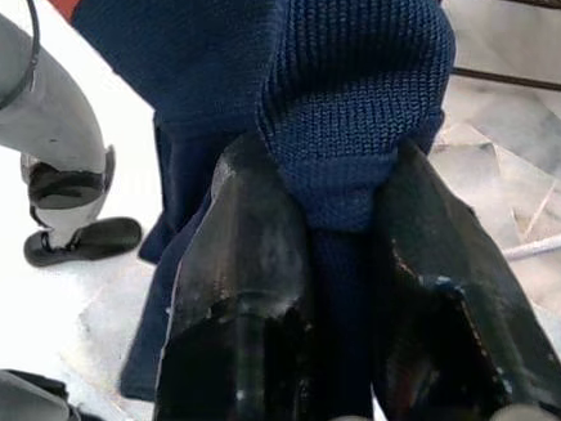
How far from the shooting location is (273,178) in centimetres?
6.9

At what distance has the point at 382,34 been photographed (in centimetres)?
6.6

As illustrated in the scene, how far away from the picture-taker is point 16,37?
36.7cm

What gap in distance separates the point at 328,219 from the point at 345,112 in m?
0.01

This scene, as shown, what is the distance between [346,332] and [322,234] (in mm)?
13

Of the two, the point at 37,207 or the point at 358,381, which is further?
the point at 37,207

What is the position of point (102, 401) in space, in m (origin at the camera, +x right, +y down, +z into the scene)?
(-0.273, 0.291, 0.822)

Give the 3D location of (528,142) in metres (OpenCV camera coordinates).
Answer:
(0.551, -0.152, 1.131)

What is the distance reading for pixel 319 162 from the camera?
67mm

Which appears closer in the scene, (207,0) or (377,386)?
(377,386)

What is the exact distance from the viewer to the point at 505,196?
107.2 cm

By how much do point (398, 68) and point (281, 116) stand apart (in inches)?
0.67

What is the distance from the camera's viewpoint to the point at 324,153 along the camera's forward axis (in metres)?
0.07

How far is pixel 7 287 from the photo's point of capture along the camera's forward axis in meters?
0.85

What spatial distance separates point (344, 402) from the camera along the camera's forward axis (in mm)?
69

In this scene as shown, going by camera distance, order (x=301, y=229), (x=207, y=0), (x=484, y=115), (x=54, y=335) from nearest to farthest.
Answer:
(x=301, y=229)
(x=207, y=0)
(x=54, y=335)
(x=484, y=115)

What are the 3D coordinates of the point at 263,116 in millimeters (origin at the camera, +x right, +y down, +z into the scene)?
(-2, -13, 71)

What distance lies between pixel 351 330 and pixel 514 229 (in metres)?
1.08

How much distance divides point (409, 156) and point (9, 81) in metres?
0.37

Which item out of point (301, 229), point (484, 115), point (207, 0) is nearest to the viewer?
point (301, 229)

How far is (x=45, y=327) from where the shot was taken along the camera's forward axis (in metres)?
0.84

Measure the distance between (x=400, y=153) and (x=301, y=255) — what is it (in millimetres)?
22

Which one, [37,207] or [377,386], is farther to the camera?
[37,207]
